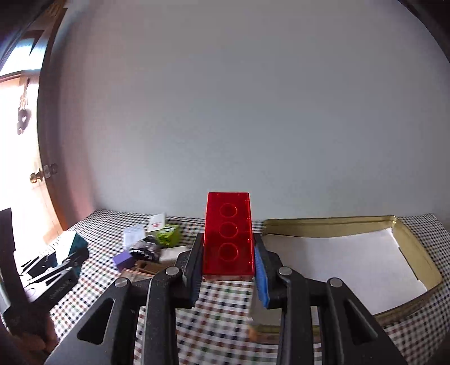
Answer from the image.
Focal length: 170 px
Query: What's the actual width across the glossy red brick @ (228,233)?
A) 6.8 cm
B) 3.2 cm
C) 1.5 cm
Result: B) 3.2 cm
